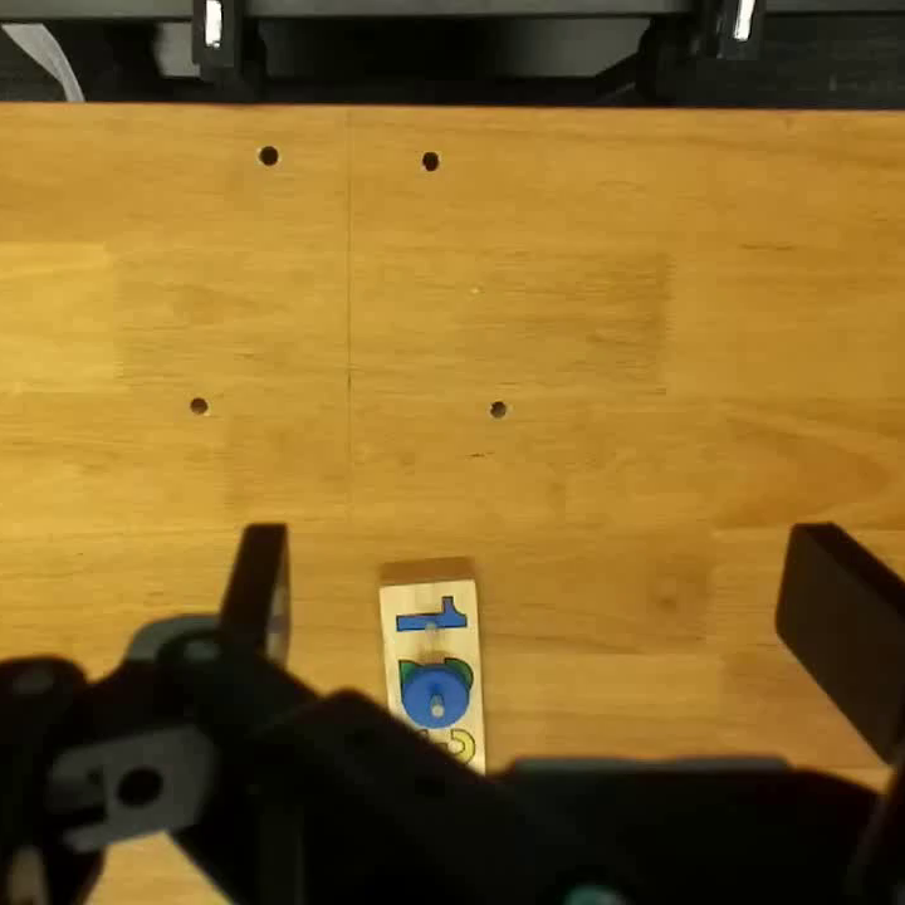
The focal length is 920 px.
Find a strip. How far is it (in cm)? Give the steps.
Pixel: (459, 651)
Opposite edges: (384, 668), (481, 662)
Size in pixels = sqrt((481 - 384)^2 + (668 - 662)^2) = 97 px
Actual size: about 5.5 cm
Depth = focal length * actual size / size in pixels = 920 * 5.5 / 97 = 52.2 cm
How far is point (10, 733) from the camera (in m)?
0.097
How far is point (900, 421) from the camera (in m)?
0.493
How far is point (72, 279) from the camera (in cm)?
47.9
